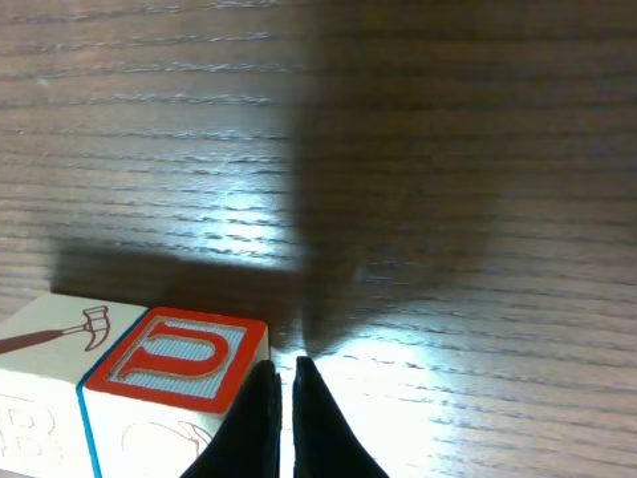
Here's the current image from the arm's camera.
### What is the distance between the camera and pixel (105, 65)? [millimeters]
~82 mm.

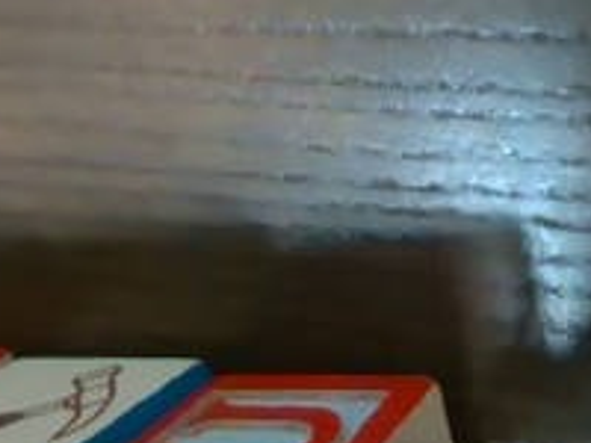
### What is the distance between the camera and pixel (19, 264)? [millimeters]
~128 mm.

